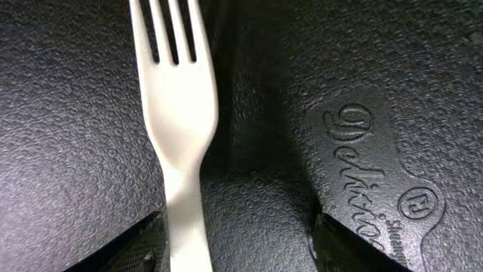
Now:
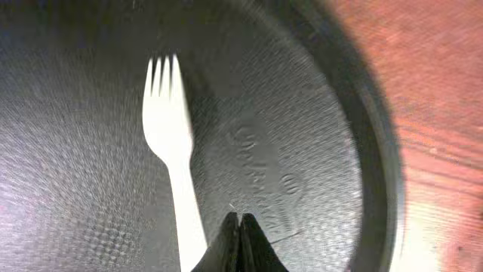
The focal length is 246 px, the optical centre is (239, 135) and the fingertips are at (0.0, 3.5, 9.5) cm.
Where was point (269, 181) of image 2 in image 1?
[383, 198]
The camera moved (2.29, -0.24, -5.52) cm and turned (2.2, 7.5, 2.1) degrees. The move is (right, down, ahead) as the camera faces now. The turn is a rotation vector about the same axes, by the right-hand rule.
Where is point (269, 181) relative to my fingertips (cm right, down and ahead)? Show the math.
Same point in image 1: (383, 198)
Lens distortion: small
Without the rotation = (383, 198) rotated by (-2.2, -7.5, -2.1) degrees = (346, 199)
Parallax in x = 346 − 269 = 77 px
Pixels from centre = 346 − 239 = 107 px
Depth = (focal length × move right − pixels from centre × move ahead) ÷ parallax = (246 × 2.29 − 107 × (-5.52)) ÷ 77 = (563.34 − (-590.64)) ÷ 77 = 1153.98 ÷ 77 = 15.0 cm
Right of the camera = (x − centre x) × depth ÷ focal length = (269 − 239) × 15.0 ÷ 246 = 1.8 cm
Down from the camera = (y − centre y) × depth ÷ focal length = (181 − 135) × 15.0 ÷ 246 = 2.8 cm
Offset = (right, down, depth) − fingertips = (1.8, 2.8, 15.0) − (0.0, 3.5, 9.5) = (1.8, -0.7, 5.5) cm
Between the fingers? no
